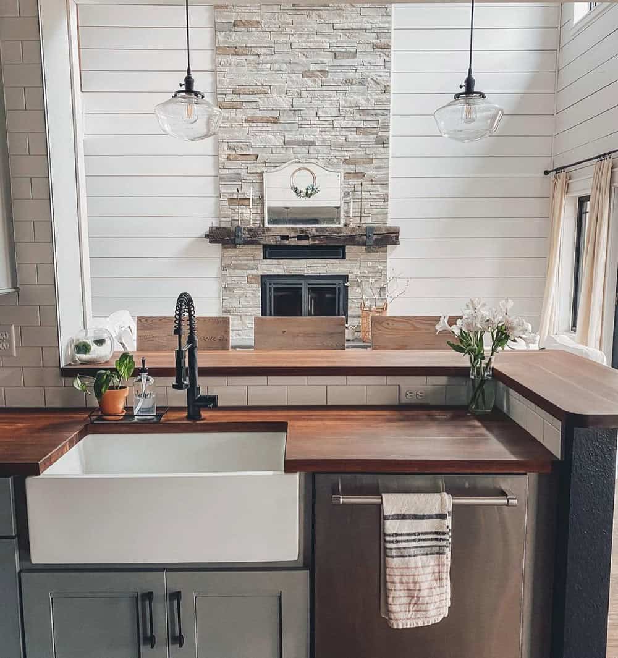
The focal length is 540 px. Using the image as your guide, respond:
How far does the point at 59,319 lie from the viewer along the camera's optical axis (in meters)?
1.86

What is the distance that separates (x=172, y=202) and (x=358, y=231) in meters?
2.09

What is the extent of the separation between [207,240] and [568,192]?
388 centimetres

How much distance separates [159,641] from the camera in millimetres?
1422

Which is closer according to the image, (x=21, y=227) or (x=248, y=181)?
(x=21, y=227)

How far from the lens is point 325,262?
6.04m

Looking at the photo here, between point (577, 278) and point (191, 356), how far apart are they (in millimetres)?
5251

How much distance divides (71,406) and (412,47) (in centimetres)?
555

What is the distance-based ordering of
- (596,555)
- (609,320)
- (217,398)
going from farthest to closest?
(609,320) > (217,398) > (596,555)

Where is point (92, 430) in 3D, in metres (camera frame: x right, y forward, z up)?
(-0.70, 1.74, -0.33)

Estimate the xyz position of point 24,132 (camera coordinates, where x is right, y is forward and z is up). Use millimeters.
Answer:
(-934, 1764, 645)

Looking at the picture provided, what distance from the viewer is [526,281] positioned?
6.15 m

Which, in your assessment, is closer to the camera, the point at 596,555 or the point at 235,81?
the point at 596,555

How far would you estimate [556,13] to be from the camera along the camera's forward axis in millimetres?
5828

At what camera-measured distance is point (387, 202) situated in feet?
19.8

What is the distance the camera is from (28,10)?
172 centimetres

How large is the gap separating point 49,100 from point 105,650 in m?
1.68

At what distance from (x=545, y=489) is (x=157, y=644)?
1103 mm

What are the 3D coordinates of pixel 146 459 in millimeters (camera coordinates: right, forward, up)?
(-534, 1769, -431)

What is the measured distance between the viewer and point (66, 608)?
1.41 meters

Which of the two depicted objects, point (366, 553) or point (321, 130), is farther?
point (321, 130)

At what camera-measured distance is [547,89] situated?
5910 millimetres

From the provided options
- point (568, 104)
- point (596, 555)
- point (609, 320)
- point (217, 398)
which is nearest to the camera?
point (596, 555)
